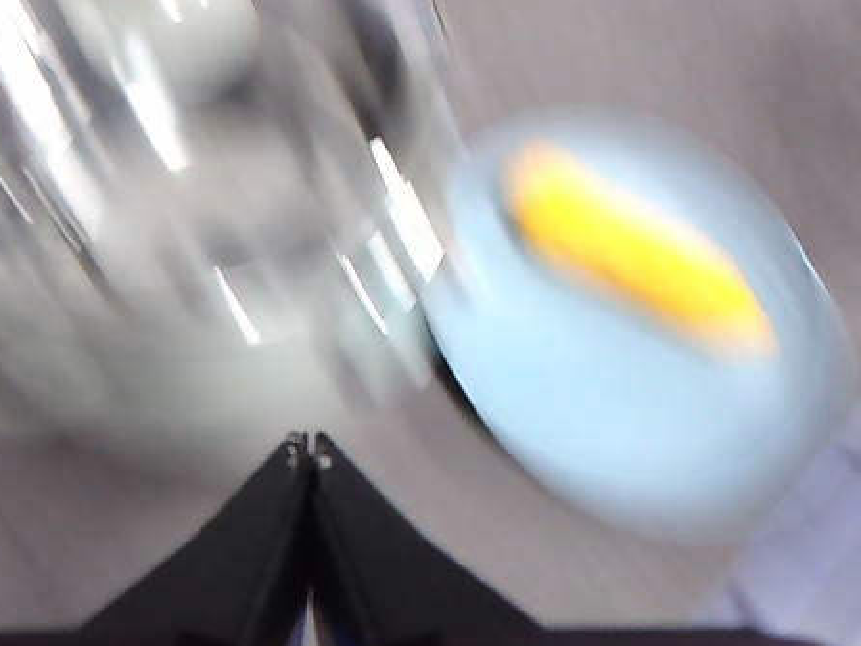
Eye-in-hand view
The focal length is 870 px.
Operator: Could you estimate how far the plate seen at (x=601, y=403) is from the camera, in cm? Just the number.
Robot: 43.5
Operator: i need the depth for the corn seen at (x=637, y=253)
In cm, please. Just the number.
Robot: 45.2
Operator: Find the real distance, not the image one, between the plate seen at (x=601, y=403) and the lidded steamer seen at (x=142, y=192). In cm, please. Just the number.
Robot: 26.4
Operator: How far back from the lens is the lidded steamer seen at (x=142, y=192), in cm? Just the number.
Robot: 47.7
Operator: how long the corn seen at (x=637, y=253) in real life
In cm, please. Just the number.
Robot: 16.0
